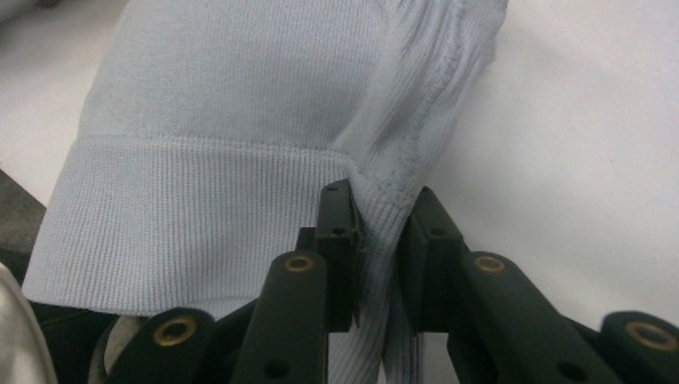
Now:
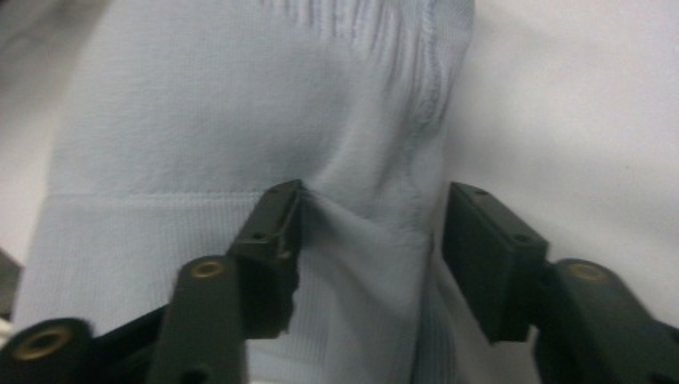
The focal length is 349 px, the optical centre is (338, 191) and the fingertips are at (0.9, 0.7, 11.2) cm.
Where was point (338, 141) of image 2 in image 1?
[360, 101]
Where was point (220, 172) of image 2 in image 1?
[243, 120]
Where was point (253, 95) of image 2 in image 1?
[283, 46]
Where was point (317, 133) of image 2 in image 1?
[341, 91]
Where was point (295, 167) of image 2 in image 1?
[317, 123]
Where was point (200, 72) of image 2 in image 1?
[236, 21]
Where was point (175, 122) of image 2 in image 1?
[206, 67]
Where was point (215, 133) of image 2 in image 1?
[242, 81]
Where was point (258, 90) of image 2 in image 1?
[288, 42]
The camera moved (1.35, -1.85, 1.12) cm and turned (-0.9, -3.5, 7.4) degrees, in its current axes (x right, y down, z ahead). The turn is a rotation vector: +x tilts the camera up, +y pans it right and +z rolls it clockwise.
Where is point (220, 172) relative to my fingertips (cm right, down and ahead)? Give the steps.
Match in image 1: (243, 120)
Lens distortion: small
Corrected for the turn = (243, 120) rotated by (0.9, 3.5, -7.4) degrees = (257, 127)
Parallax in y = 127 − 172 = -45 px
Pixels from centre = 127 − 191 = -64 px
Depth = (focal length × move down − pixels from centre × move ahead) / parallax = (349 × (-1.85) − (-64) × 1.12) / (-45) = (-645.65 − (-71.68)) / (-45) = -573.97 / (-45) = 12.8 cm
Right of the camera = (x − centre x) × depth / focal length = (220 − 338) × 12.8 / 349 = -4.3 cm
Down from the camera = (y − centre y) × depth / focal length = (172 − 191) × 12.8 / 349 = -0.7 cm
Offset = (right, down, depth) − fingertips = (-4.3, -0.7, 12.8) − (0.9, 0.7, 11.2) = (-5.2, -1.4, 1.6) cm
Between the fingers? no
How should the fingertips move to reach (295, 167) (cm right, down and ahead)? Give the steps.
Match in image 1: (317, 123)
Lens distortion: small
Corrected for the turn = (317, 123) rotated by (0.9, 3.5, -7.4) degrees = (329, 119)
Parallax in y = 119 − 167 = -48 px
Pixels from centre = 119 − 191 = -72 px
Depth = (focal length × move down − pixels from centre × move ahead) / parallax = (349 × (-1.85) − (-72) × 1.12) / (-48) = (-645.65 − (-80.64)) / (-48) = -565.01 / (-48) = 11.8 cm
Right of the camera = (x − centre x) × depth / focal length = (295 − 338) × 11.8 / 349 = -1.5 cm
Down from the camera = (y − centre y) × depth / focal length = (167 − 191) × 11.8 / 349 = -0.8 cm
Offset = (right, down, depth) − fingertips = (-1.5, -0.8, 11.8) − (0.9, 0.7, 11.2) = (-2.4, -1.5, 0.6) cm
Between the fingers? maybe
